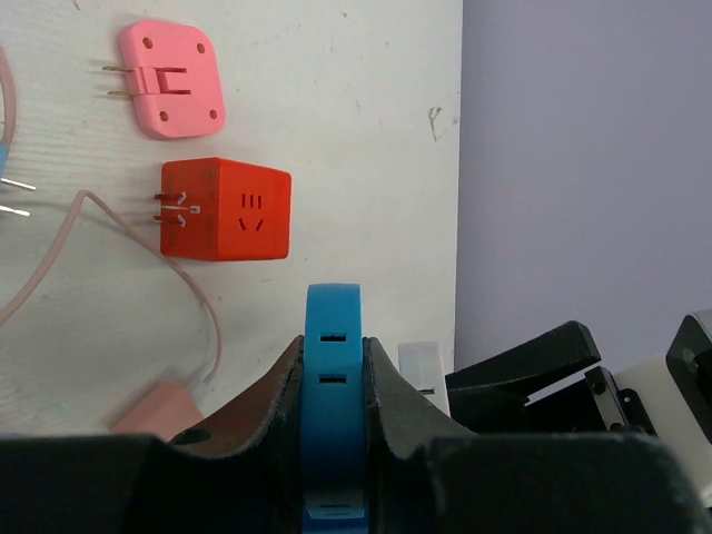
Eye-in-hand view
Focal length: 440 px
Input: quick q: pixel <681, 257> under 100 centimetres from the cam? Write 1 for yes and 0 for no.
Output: 1
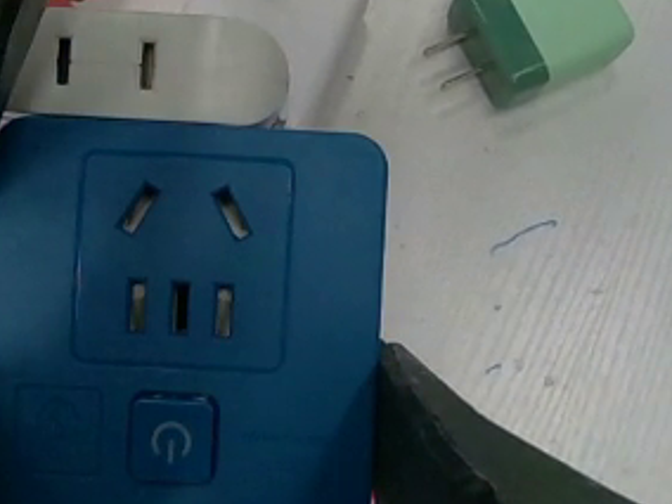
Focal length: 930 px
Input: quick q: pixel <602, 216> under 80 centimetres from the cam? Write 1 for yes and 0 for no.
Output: 1
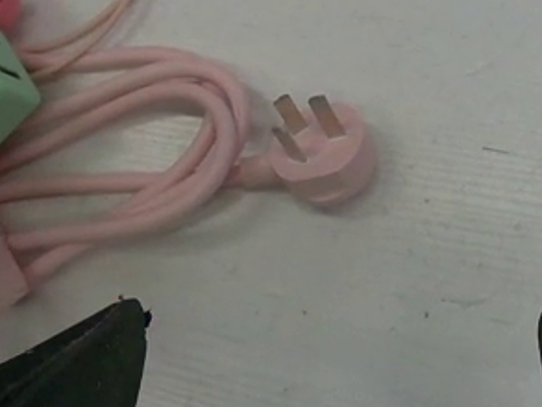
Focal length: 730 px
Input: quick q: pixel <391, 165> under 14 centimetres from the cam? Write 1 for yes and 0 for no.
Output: 0
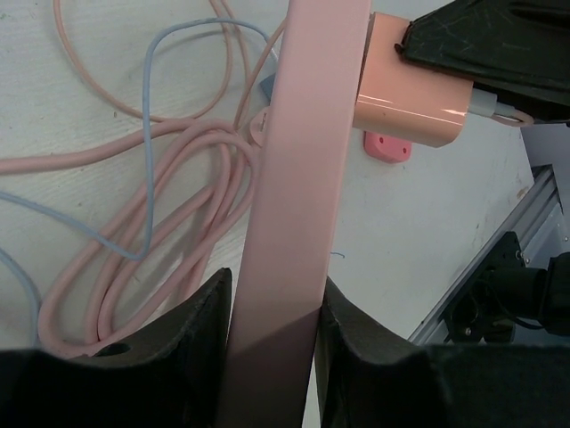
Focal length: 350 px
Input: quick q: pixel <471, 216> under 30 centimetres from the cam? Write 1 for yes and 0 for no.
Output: 0
